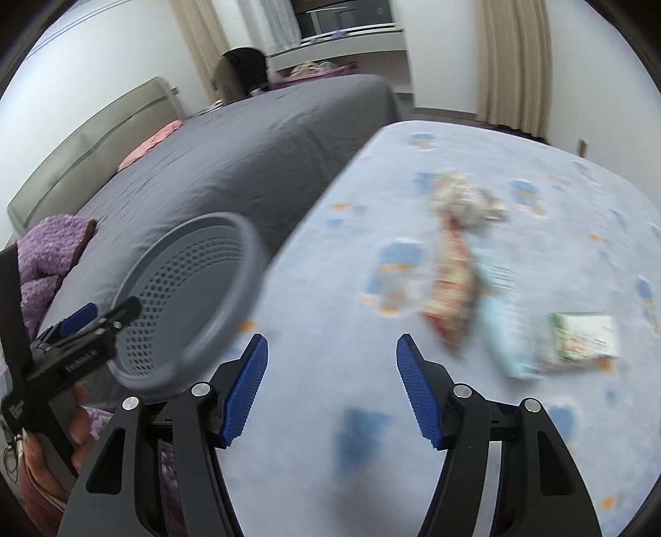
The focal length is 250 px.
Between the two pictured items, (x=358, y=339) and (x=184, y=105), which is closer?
(x=358, y=339)

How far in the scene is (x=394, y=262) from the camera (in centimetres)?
23.3

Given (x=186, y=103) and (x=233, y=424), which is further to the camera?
(x=186, y=103)

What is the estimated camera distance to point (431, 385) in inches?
2.94

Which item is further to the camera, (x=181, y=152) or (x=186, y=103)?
(x=186, y=103)

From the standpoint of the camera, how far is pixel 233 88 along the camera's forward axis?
4.902 ft

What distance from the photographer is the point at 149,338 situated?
327mm

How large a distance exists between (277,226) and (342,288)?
0.441 meters

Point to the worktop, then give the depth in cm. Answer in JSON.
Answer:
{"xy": [537, 186], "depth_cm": 25.8}

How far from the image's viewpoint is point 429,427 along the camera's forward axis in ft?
0.214

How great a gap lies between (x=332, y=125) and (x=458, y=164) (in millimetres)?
520

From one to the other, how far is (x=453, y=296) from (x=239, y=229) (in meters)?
0.248

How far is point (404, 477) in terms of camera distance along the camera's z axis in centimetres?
12.4

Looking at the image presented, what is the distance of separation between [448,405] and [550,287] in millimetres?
204

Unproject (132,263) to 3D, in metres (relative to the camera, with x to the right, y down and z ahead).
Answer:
(-0.362, -0.034, 0.356)

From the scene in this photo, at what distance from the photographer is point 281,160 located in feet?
1.874

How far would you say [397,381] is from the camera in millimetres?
168

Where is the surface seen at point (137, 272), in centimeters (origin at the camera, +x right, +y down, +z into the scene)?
(-31.4, -1.6, 32.2)
